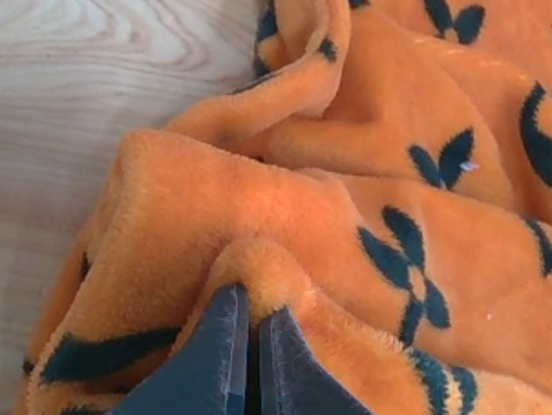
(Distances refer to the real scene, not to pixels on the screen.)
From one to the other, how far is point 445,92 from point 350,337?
0.468 ft

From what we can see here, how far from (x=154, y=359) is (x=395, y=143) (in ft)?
0.41

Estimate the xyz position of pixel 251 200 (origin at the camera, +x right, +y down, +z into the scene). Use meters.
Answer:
(-0.005, -0.002, 0.157)

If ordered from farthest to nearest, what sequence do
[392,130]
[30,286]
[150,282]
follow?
[392,130] → [30,286] → [150,282]

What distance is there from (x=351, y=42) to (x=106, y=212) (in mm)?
128

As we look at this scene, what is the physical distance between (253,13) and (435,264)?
11.3 cm

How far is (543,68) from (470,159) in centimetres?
9.7

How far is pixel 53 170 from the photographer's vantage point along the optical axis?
21.8 centimetres

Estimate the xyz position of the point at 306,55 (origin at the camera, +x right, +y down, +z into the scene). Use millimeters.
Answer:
(9, -47, 222)

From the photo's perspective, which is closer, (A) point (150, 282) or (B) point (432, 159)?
(A) point (150, 282)

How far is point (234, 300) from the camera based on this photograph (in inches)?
5.37

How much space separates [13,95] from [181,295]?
0.10 meters

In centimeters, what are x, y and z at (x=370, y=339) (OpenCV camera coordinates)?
(2.0, 2.8, 15.4)

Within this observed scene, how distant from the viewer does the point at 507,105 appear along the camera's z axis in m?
0.29

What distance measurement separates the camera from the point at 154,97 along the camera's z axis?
239 mm

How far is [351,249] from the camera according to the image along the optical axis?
0.585 ft

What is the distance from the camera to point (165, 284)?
148 millimetres

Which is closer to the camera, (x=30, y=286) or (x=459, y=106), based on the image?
(x=30, y=286)

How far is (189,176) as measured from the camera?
5.86 inches

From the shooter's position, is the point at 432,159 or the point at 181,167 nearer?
the point at 181,167

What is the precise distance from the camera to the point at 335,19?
22.5cm

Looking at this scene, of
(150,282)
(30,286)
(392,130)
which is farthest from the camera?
(392,130)

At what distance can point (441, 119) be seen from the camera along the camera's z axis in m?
0.26
